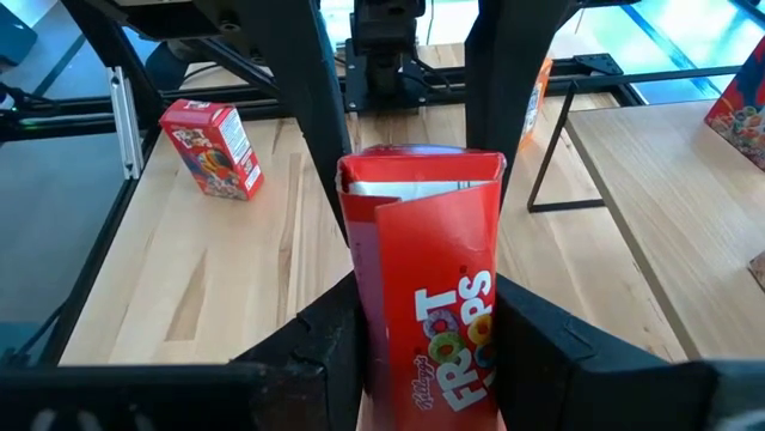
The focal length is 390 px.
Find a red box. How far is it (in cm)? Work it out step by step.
Location: (203, 127)
Endpoints: (187, 100), (248, 198)
Apparent size = sqrt((248 - 187)^2 + (198 - 100)^2) = 115 px
Real size: about 13.4 cm
Distance from the camera = focal length * real size / apparent size = 390 * 13.4 / 115 = 45.4 cm
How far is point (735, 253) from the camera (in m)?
0.27
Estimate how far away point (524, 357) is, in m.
0.07
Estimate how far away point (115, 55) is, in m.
0.53
